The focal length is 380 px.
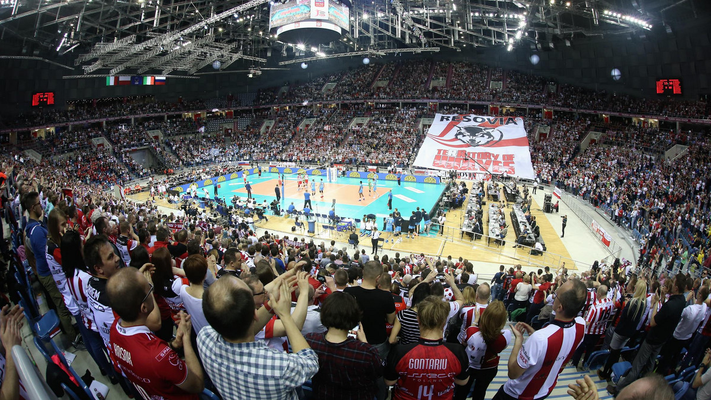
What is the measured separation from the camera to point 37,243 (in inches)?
215

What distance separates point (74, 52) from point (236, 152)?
20711 mm

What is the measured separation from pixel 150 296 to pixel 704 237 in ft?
72.3

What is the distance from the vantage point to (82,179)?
36094mm

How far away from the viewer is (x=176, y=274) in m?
5.34

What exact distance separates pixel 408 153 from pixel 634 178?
2243cm

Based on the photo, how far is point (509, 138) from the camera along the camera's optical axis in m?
42.9

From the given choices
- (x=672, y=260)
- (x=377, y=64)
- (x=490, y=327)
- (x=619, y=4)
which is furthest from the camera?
(x=377, y=64)

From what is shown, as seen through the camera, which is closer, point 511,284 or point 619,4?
point 511,284

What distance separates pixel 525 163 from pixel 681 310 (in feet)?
119

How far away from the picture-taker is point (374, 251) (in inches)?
754

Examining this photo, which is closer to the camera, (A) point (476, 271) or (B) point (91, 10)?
(A) point (476, 271)

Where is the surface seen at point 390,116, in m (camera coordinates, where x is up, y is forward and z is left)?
(11.86, 54.62, -4.94)

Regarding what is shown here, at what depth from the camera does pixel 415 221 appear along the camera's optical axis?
21891 mm

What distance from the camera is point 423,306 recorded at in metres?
3.36

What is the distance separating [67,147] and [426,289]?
49498 mm

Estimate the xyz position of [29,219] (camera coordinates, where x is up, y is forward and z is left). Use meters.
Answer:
(-0.31, 6.25, 5.32)

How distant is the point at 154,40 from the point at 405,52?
4224 cm

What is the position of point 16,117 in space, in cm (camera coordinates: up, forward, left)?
(879, 4078, 3602)

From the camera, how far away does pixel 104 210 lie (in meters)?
14.6

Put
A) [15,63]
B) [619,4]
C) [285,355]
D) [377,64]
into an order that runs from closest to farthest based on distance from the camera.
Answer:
[285,355], [619,4], [15,63], [377,64]

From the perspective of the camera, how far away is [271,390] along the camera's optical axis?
259 centimetres

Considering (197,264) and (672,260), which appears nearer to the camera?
(197,264)
